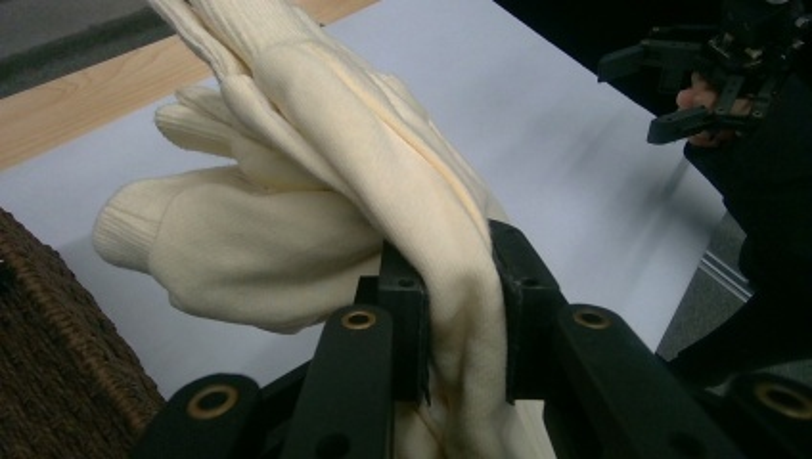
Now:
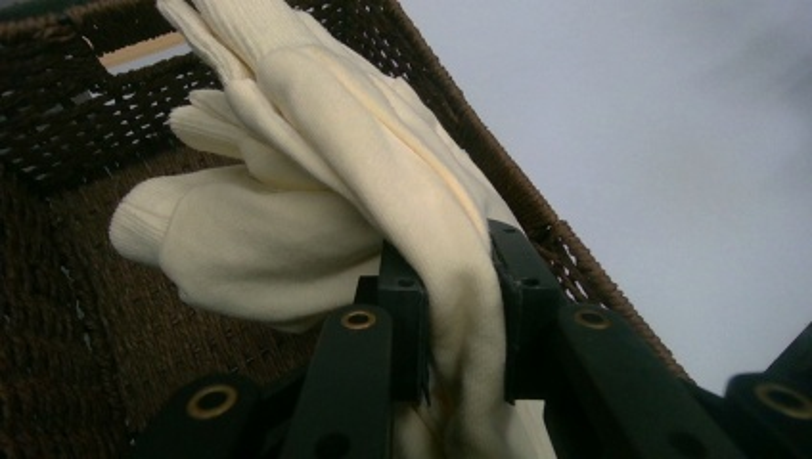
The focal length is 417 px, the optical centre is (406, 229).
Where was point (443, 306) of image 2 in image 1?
moved
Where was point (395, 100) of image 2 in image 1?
moved
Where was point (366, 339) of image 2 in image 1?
on the gripper
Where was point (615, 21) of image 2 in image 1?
hidden
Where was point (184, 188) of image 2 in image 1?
moved
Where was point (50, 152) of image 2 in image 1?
out of view
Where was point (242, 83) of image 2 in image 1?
moved
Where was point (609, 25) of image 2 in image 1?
hidden
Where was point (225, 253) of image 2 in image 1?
moved
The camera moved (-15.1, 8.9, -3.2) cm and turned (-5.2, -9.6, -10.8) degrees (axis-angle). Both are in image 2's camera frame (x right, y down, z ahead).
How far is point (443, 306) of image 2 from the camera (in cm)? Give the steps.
Match in image 1: it moved, so can't triangulate
Estimated depth ≈ 8.3 cm
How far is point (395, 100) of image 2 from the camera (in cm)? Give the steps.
Match in image 1: it moved, so can't triangulate
Estimated depth ≈ 10.5 cm
